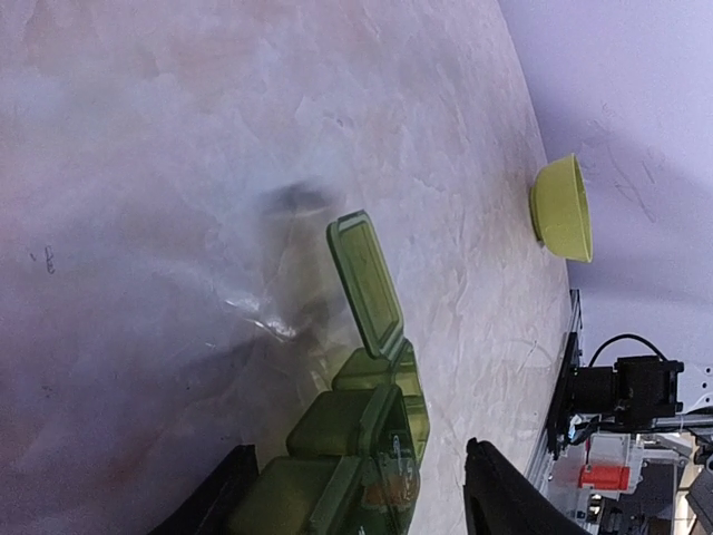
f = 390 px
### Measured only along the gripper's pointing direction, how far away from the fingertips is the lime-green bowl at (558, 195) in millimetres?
262 mm.

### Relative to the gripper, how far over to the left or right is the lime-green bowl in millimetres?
186 mm right.

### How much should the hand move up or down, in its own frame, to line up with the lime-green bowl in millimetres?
3 mm up.

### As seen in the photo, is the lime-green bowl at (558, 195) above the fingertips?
Yes.

